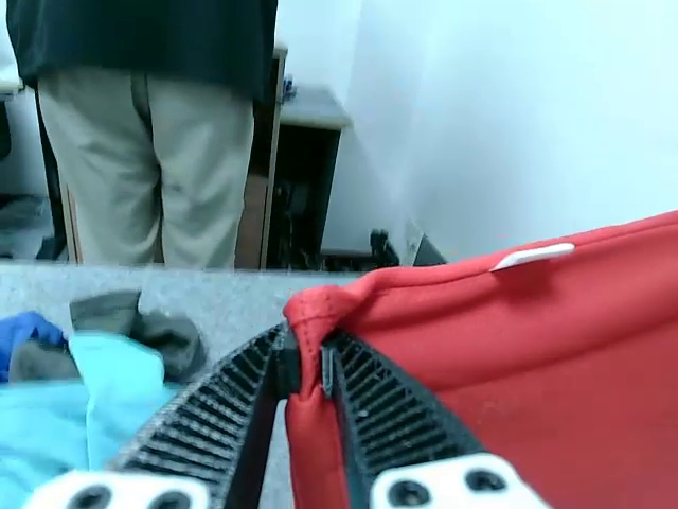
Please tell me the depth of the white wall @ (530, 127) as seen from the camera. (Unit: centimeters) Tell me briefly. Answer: The camera is separated from the white wall @ (530, 127) by 98.0cm.
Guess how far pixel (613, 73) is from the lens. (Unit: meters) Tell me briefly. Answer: The z-distance from the camera to pixel (613, 73) is 0.799m.
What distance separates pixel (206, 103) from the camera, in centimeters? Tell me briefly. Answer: The depth of pixel (206, 103) is 74.0cm.
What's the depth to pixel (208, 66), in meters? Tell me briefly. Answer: Pixel (208, 66) sits 0.700m from the camera.
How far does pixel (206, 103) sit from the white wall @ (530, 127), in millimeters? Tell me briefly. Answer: The straight-line distance between the white wall @ (530, 127) and pixel (206, 103) is 644mm.
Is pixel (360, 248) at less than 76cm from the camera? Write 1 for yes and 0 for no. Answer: 0
